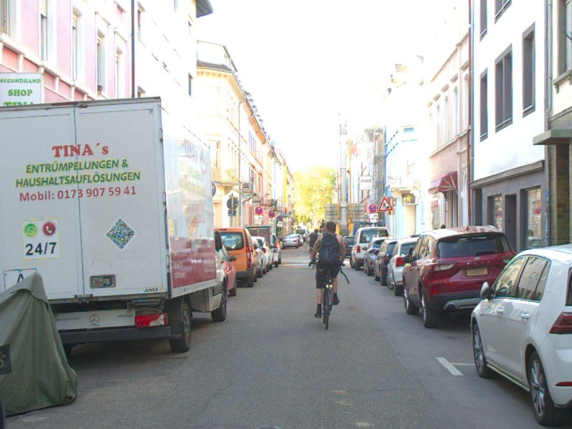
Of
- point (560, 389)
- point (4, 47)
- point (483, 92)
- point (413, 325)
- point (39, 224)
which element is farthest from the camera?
point (483, 92)

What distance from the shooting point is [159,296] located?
11.2m

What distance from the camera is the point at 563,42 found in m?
20.6

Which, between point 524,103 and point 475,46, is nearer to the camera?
point 524,103

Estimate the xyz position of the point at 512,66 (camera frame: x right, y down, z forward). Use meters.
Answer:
(6.62, -4.13, 25.25)

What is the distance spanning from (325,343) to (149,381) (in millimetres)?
3401

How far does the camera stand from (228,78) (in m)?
60.7

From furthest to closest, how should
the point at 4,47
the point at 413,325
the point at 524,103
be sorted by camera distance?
the point at 524,103
the point at 4,47
the point at 413,325

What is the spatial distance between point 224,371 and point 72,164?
10.2 ft

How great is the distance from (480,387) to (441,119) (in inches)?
1263

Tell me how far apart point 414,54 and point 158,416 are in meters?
54.3

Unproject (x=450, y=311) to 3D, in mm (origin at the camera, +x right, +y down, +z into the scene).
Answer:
(2947, 1652, 15386)

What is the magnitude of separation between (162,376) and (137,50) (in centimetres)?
2174

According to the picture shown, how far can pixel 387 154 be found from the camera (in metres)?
70.0

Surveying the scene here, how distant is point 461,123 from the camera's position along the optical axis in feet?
113

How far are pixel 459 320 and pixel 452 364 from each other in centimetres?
581

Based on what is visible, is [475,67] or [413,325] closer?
[413,325]

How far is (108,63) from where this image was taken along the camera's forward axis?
1024 inches

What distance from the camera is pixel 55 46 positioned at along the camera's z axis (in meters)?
20.9

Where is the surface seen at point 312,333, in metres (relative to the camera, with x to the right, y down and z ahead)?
(0.43, 1.82, 13.98)

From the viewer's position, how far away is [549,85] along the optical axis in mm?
21256

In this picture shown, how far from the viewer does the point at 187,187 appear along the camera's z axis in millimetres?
12368

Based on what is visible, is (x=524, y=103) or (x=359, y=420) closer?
(x=359, y=420)
